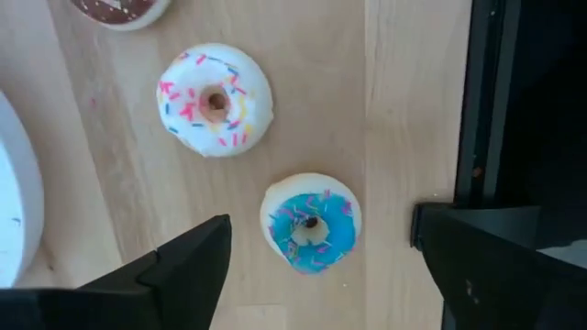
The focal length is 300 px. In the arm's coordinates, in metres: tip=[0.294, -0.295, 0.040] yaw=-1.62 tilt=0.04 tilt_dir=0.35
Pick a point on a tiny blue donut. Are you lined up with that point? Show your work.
Tiny blue donut: pixel (312, 223)
Going straight down, the gripper lands at: (319, 196)
Gap right in the picture ~ -0.003 m
Gap up in the picture ~ -0.020 m
Picture right, in the arm's axes = (cos(yaw), sin(yaw)) = (cos(-1.62), sin(-1.62)) = (-0.049, -0.999)
Picture up, in the arm's axes = (-sin(yaw), cos(yaw)) = (0.999, -0.049)
Move = gap right * picture right + gap up * picture up = -0.003 * (-0.049, -0.999) + (-0.020) * (0.999, -0.049) = (-0.020, 0.004) m
Target = tip + move = (0.294, -0.295) + (-0.020, 0.004) = (0.274, -0.291) m
Length of the move = sqrt((-0.020)**2 + 0.004**2) = 0.02040 m
Lined up (within 0.02 m)? 0.02040 >= 0.02, so no
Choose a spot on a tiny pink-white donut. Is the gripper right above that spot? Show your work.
Tiny pink-white donut: pixel (215, 99)
Going straight down, the gripper lands at: (319, 196)
Gap right in the picture ~ -0.047 m
Gap up in the picture ~ 0.041 m
Picture right, in the arm's axes = (cos(yaw), sin(yaw)) = (cos(-1.62), sin(-1.62)) = (-0.049, -0.999)
Picture up, in the arm's axes = (-sin(yaw), cos(yaw)) = (0.999, -0.049)
Move = gap right * picture right + gap up * picture up = -0.047 * (-0.049, -0.999) + 0.041 * (0.999, -0.049) = (0.043, 0.045) m
Target = tip + move = (0.294, -0.295) + (0.043, 0.045) = (0.337, -0.250) m
Length of the move = sqrt(0.043**2 + 0.045**2) = 0.062 m
Lined up (within 0.02 m)? 0.062 >= 0.02, so no
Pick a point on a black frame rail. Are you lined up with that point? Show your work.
Black frame rail: pixel (485, 109)
Going straight down, the gripper lands at: (319, 196)
Gap right in the picture ~ 0.077 m
Gap up in the picture ~ 0.036 m
Picture right, in the arm's axes = (cos(yaw), sin(yaw)) = (cos(-1.62), sin(-1.62)) = (-0.049, -0.999)
Picture up, in the arm's axes = (-sin(yaw), cos(yaw)) = (0.999, -0.049)
Move = gap right * picture right + gap up * picture up = 0.077 * (-0.049, -0.999) + 0.036 * (0.999, -0.049) = (0.032, -0.079) m
Target = tip + move = (0.294, -0.295) + (0.032, -0.079) = (0.326, -0.374) m
Length of the move = sqrt(0.032**2 + (-0.079)**2) = 0.085 m
Lined up (within 0.02 m)? 0.085 >= 0.02, so no
